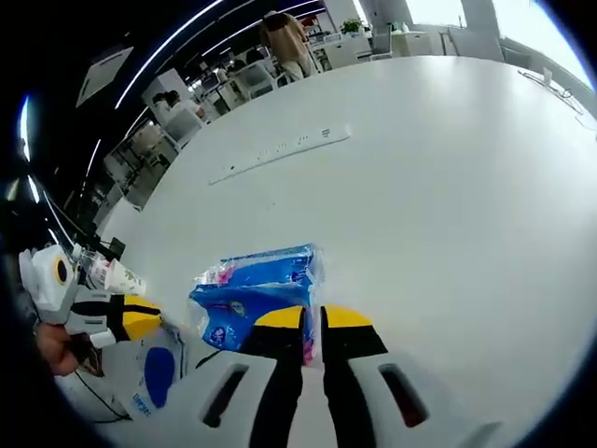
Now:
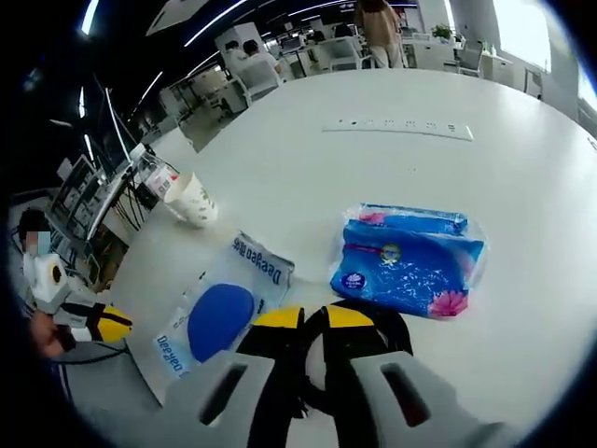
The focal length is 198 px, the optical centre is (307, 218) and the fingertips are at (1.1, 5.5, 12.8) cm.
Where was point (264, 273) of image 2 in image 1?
[169, 335]
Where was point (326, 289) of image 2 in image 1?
[207, 343]
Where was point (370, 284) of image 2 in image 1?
[230, 336]
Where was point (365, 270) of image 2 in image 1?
[224, 324]
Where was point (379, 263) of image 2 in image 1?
[232, 317]
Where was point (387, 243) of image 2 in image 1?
[230, 299]
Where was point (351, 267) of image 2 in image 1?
[215, 323]
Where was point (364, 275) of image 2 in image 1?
[224, 329]
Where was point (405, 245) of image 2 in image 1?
[244, 298]
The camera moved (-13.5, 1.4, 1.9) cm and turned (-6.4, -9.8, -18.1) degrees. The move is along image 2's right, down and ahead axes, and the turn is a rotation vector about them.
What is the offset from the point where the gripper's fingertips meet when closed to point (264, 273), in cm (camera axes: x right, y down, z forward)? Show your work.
Same point in image 1: (169, 335)
Lens distortion: too large to triangulate
Estimated depth ≈ 19.8 cm
Right of the camera ≈ -4.5 cm
Down from the camera ≈ 5.9 cm
Offset = (right, down, depth) - fingertips = (-4.5, 5.9, 19.8) - (1.1, 5.5, 12.8) = (-5.6, 0.4, 7.0) cm
Between the fingers? no
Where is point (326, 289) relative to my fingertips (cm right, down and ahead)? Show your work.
Same point in image 1: (207, 343)
Lens distortion: too large to triangulate
Estimated depth ≈ 18.1 cm
Right of the camera ≈ 1.9 cm
Down from the camera ≈ 6.9 cm
Offset = (right, down, depth) - fingertips = (1.9, 6.9, 18.1) - (1.1, 5.5, 12.8) = (0.8, 1.4, 5.3) cm
Between the fingers? no
